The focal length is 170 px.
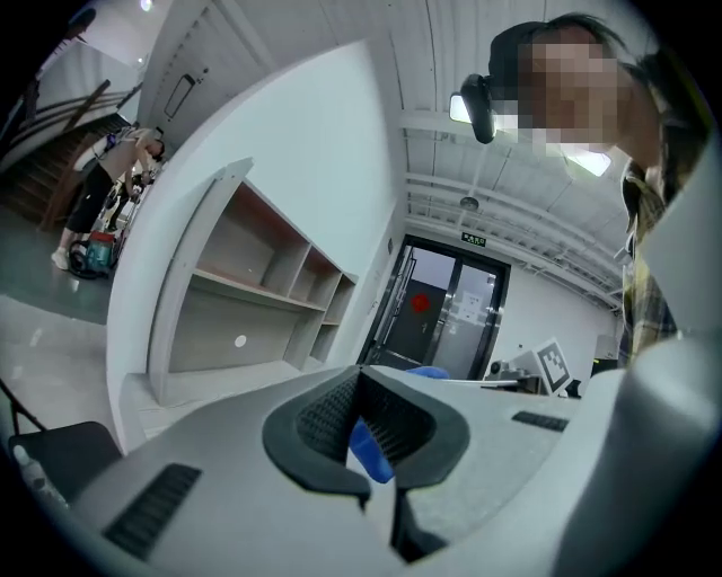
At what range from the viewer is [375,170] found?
109.7 cm

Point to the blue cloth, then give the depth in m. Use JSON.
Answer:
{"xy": [426, 371], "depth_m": 0.180}

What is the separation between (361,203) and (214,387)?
3.983 feet

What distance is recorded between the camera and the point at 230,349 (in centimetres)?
51.7

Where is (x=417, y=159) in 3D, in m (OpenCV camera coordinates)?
(0.685, -1.475, 1.634)

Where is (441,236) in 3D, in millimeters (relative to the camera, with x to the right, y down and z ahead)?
(1482, -912, 2792)

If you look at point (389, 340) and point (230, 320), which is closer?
point (230, 320)

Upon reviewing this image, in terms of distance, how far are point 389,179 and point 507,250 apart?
2101 millimetres

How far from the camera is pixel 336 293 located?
3.592 feet

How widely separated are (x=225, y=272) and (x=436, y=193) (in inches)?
89.60

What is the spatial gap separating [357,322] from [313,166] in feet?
5.807

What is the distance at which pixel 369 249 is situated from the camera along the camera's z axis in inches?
59.06

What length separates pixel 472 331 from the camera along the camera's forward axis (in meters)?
2.395

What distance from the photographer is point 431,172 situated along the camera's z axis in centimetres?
173.7

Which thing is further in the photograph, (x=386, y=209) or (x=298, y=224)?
(x=386, y=209)

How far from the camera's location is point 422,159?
1611mm

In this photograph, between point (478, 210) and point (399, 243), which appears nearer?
point (478, 210)

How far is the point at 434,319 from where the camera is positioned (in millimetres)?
2634
